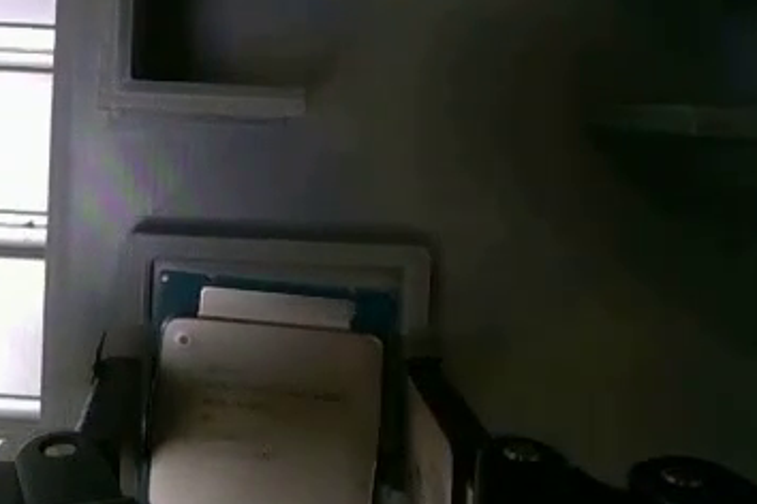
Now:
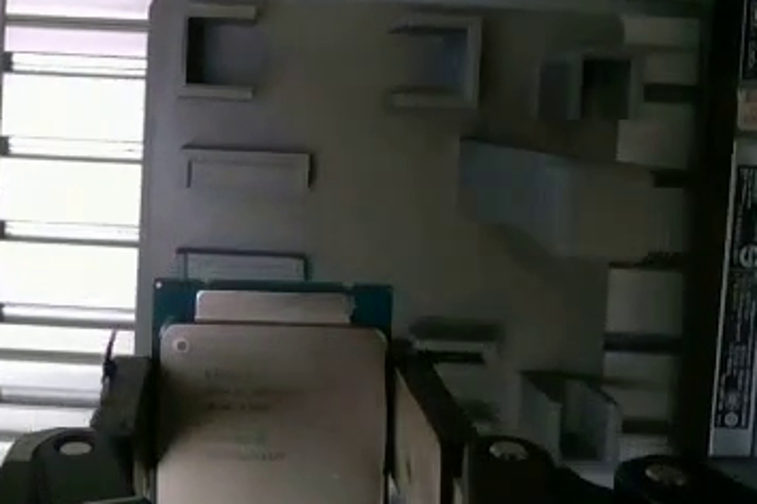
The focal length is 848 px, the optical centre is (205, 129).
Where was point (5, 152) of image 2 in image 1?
out of view
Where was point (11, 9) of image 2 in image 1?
out of view
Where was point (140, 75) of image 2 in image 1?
[40, 60]
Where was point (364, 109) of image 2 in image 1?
[531, 134]
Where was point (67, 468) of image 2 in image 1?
on the gripper
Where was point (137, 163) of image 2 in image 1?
[36, 249]
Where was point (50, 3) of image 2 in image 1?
out of view
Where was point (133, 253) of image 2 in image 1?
hidden
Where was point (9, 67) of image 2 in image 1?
out of view
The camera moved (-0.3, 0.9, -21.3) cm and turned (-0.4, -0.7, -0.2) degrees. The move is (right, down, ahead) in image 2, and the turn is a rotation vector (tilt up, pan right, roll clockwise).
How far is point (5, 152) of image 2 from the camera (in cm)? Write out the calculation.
In image 1: out of view, so can't triangulate
Estimated depth ≈ 39.9 cm
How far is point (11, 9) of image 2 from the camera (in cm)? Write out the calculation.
In image 1: out of view, so can't triangulate
Estimated depth ≈ 39.5 cm
